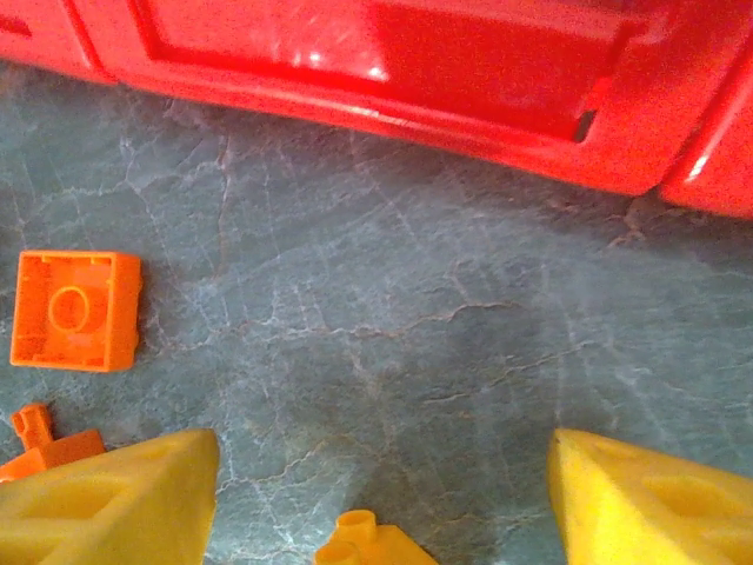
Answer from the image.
For alignment with the yellow stud seen at [359, 544], what lateral step should the arm take in meters? Tell me briefly.
Should be 0.006 m left.
Please report the up or down distance, in the wrist camera image, between the gripper's pointing line and the yellow stud seen at [359, 544]. Report lengths in meters. Tell me briefly.
It's 0.031 m down.
